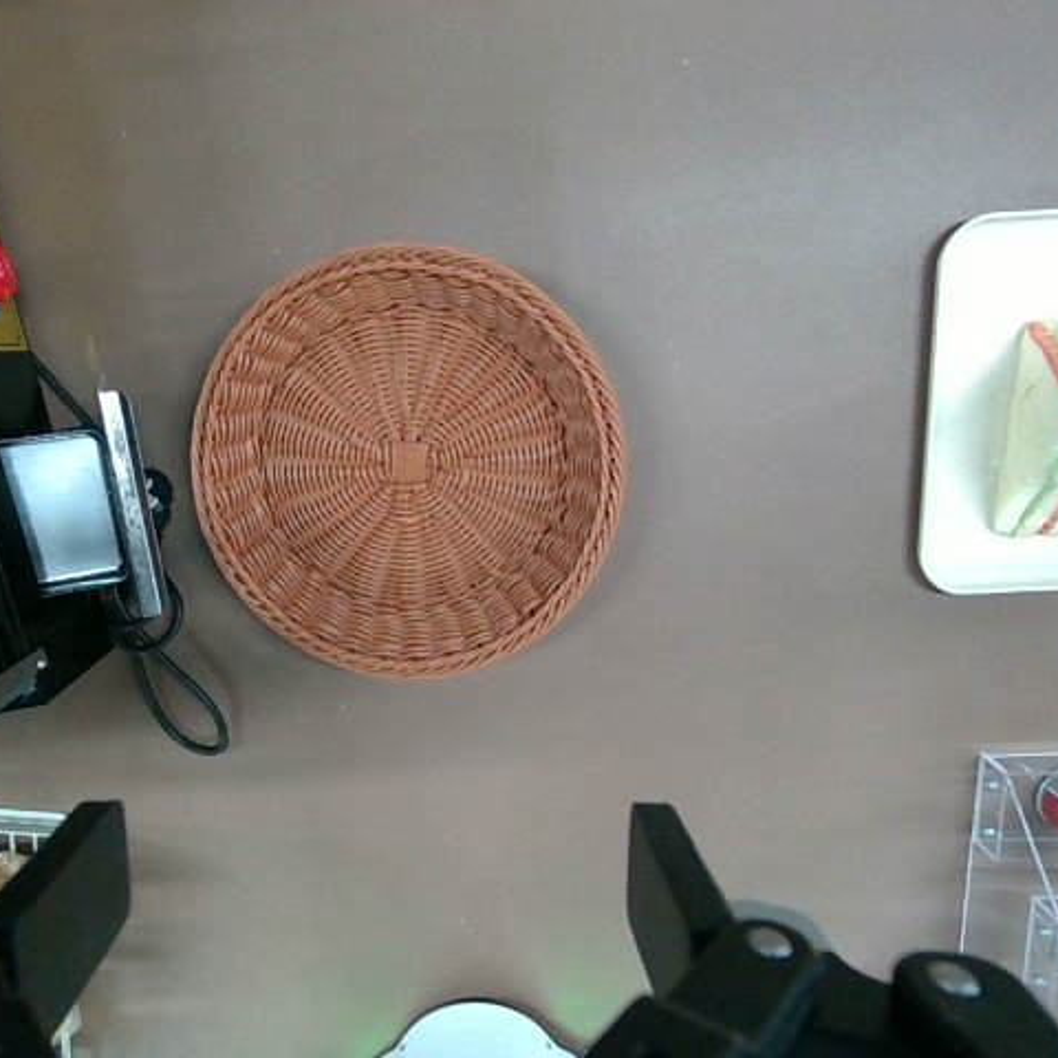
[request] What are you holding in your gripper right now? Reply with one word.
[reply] Nothing
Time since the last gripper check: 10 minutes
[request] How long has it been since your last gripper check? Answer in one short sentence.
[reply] It has been 10 minutes since my last gripper check.
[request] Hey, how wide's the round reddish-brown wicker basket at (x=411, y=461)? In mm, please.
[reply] Just about 288 mm.
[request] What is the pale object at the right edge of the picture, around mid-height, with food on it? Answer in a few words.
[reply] A white rectangular tray
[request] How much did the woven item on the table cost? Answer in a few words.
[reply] Can't tell from the photo
